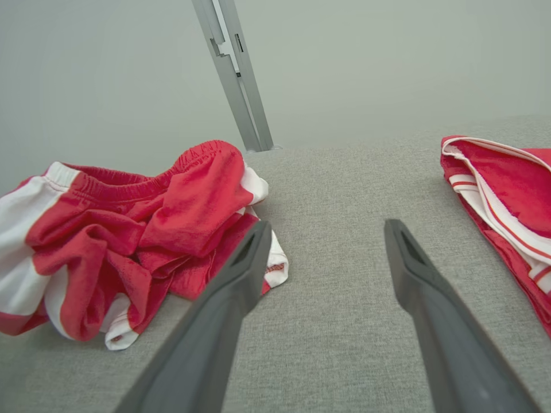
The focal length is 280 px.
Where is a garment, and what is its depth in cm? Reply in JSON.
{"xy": [99, 238], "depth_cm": 18.6}
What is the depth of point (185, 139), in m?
0.747
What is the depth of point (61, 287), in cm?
17.5
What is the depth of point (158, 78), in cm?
65.7
